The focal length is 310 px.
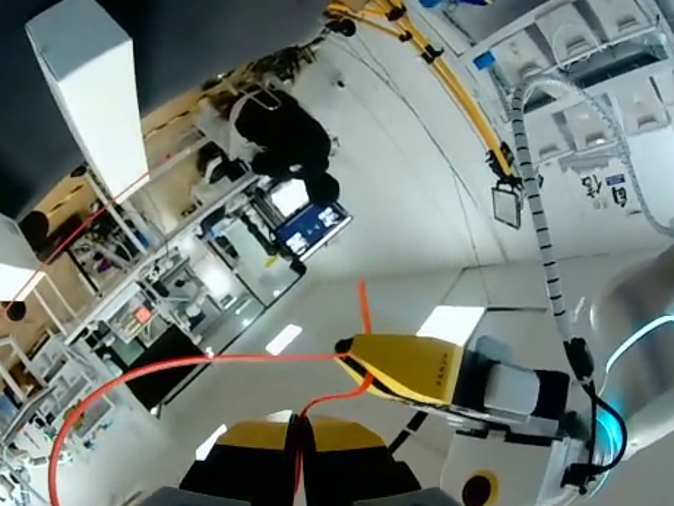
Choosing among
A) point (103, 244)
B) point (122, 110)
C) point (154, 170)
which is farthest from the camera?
point (103, 244)

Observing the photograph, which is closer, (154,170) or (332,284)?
(154,170)

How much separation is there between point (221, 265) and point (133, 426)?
11.491 ft

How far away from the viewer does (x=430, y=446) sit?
5.144ft

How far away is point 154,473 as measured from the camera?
9.992ft

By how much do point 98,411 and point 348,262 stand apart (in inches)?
180.38

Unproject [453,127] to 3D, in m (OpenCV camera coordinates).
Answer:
(0.926, -0.979, 2.151)

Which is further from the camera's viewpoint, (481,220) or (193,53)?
(481,220)

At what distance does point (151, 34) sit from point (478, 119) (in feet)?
5.218

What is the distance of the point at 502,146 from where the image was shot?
1.611m

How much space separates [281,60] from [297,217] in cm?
133.6

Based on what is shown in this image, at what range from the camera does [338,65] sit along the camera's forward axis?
2386mm

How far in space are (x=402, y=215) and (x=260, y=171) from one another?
194.8 centimetres

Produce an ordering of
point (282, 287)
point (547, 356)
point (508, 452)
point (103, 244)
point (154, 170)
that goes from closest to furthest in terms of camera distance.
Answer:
point (508, 452), point (547, 356), point (154, 170), point (103, 244), point (282, 287)

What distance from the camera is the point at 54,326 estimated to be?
287.7cm

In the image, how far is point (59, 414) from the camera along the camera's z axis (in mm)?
2558

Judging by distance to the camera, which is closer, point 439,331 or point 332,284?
point 439,331

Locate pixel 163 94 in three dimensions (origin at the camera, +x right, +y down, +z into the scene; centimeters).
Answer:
(-26.3, -25.9, 38.4)

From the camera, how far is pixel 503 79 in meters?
1.525

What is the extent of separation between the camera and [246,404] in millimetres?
3540

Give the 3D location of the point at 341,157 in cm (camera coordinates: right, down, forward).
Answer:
(6.4, -106.5, 332.3)

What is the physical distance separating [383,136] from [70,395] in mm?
5100

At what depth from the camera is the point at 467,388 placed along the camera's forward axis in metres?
0.118
